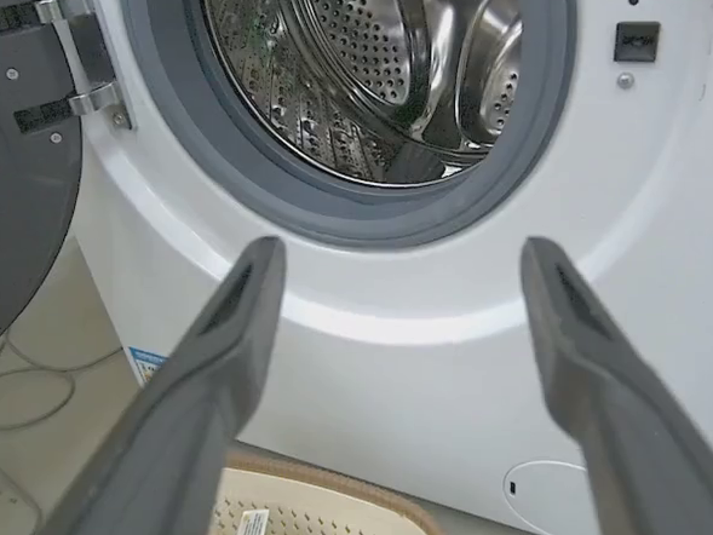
the spot at (643, 184) distance from lens: 34.7 cm
the spot at (354, 466) depth value: 62.6 cm
Euclidean the machine located at (709, 190)–the spot at (19, 122): 47.9 cm
